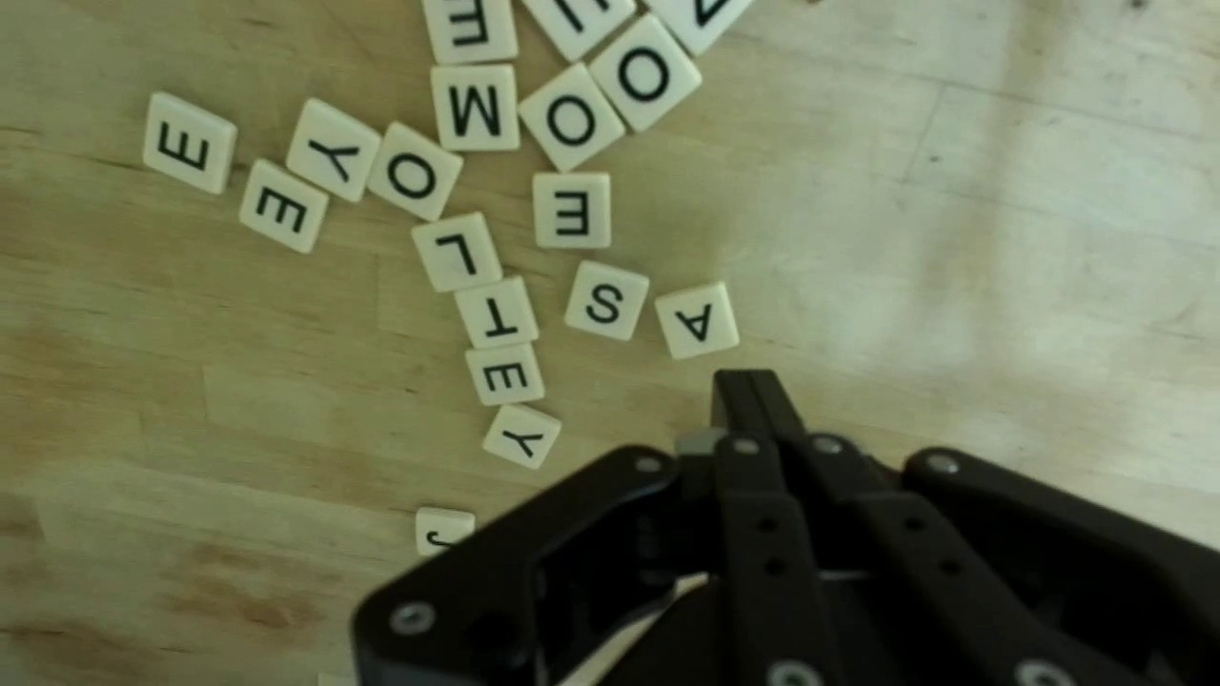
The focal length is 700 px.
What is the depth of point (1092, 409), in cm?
19.6
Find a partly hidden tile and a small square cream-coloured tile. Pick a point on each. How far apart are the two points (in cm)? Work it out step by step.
Partly hidden tile: at (416, 168), depth ≈ 16.8 cm
Small square cream-coloured tile: at (188, 134), depth ≈ 16.7 cm
Difference in the image plane ≈ 5.5 cm
Depth difference = 16.8 - 16.7 = 0.1 cm
Straight-line distance = √(difference in the image plane² + depth difference²) = √(5.5² + 0.1²) = 5.5 cm
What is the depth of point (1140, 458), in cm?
20.3
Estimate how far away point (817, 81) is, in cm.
15.7
